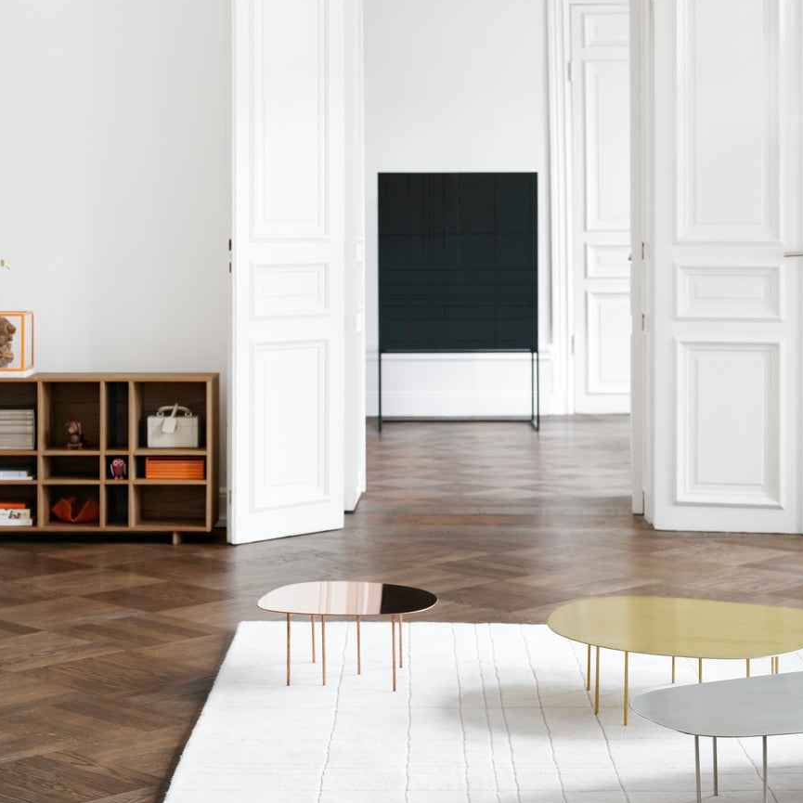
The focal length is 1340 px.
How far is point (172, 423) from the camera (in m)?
5.480
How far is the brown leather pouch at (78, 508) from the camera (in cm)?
548.0
